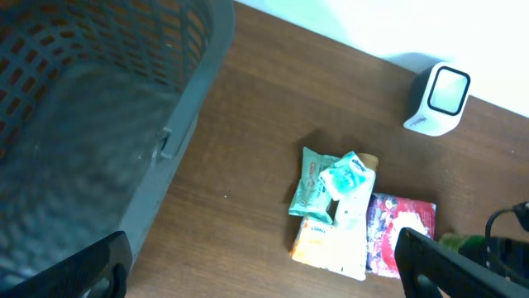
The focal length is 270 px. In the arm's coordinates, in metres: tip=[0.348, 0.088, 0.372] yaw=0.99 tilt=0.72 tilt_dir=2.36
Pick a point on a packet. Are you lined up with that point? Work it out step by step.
Packet: pixel (311, 199)
Spot straight below the gripper: (224, 222)
Offset right in the image ≈ 0.143 m
Offset up in the image ≈ 0.040 m
Image right, in the arm's axes = (cos(yaw), sin(yaw)) = (cos(0.99), sin(0.99)) = (0.549, 0.836)
Image up, in the arm's axes = (-sin(yaw), cos(yaw)) = (-0.836, 0.549)
Move = offset right × image right + offset up × image up = 0.143 × (0.549, 0.836) + 0.040 × (-0.836, 0.549) = (0.045, 0.142) m
Goal = tip + move = (0.348, 0.088) + (0.045, 0.142) = (0.393, 0.230) m
Distance to move = √(0.045² + 0.142²) = 0.149 m
Lined up (within 0.02 m)? 0.149 ≥ 0.02, so no
